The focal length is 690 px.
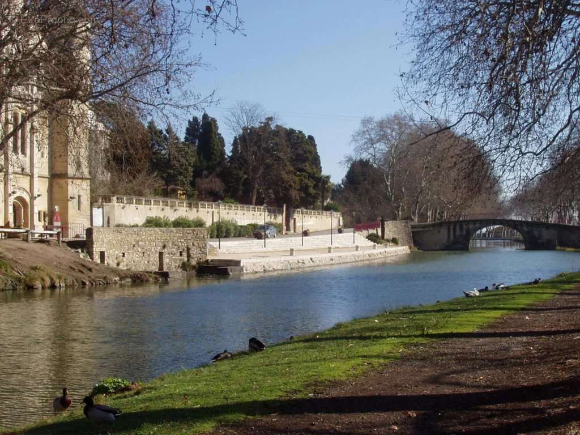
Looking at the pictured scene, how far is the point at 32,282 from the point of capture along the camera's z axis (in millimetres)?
29594

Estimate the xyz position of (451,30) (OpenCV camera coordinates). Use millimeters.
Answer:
(2522, -2910, 10688)

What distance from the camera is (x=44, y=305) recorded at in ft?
80.1

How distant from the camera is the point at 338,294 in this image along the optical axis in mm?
29562

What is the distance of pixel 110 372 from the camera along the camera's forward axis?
13.7 m

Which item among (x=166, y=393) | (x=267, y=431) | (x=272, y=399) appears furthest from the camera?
(x=166, y=393)

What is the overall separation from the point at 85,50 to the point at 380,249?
5996 centimetres

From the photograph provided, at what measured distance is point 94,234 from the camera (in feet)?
118

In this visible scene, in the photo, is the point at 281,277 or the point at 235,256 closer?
the point at 281,277

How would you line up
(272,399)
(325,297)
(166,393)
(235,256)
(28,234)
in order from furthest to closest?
1. (235,256)
2. (28,234)
3. (325,297)
4. (166,393)
5. (272,399)

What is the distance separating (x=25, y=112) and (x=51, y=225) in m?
33.8

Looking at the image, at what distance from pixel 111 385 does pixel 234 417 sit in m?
4.65

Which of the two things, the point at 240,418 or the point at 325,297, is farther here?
the point at 325,297

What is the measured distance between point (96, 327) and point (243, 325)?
167 inches

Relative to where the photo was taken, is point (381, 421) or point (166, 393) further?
point (166, 393)

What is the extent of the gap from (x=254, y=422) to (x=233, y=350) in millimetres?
9543

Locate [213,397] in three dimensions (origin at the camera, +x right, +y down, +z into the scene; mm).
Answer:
(-908, 2128, 8109)

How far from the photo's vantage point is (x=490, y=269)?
4650cm

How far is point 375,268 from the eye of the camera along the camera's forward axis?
49.2m

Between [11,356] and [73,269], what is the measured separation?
1812 centimetres

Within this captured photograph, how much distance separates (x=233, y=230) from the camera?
2515 inches

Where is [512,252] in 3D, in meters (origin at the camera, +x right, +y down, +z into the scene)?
(24.17, 3.85, 74.50)

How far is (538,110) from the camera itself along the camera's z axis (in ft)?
35.4
